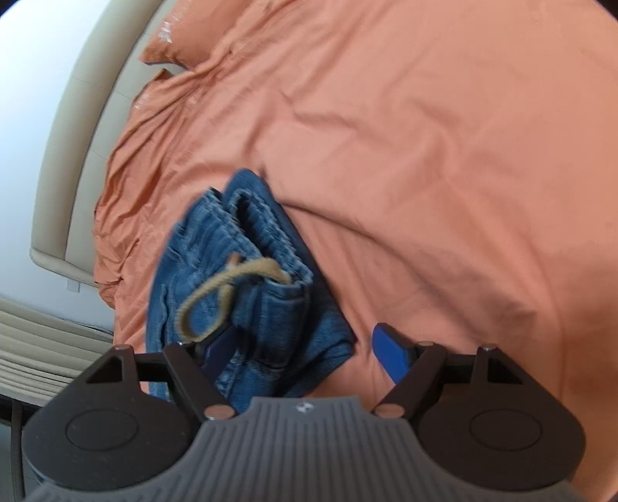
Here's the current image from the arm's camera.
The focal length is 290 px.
Depth reading at the sheet at pixel (425, 155)?

137 mm

What is the distance between the camera and the spot at pixel (492, 60)?

110 mm

How far back from the lens is the spot at pixel (292, 334)?

129 mm

Which of the jeans at pixel (247, 278) or the headboard at pixel (77, 135) is the shorter distance from the camera?

The jeans

What margin of depth does the spot at pixel (334, 186) have over the spot at pixel (277, 279)?

47 mm

Assess if the spot at pixel (358, 288) is at a larger distance from the camera than the spot at pixel (99, 74). Reply YES or NO.

NO

So how far is the sheet at pixel (425, 155) from the jeans at pixel (247, 278)?

113 mm

I'm wondering how far the headboard at pixel (77, 135) is from the spot at pixel (292, 334).

1322 mm

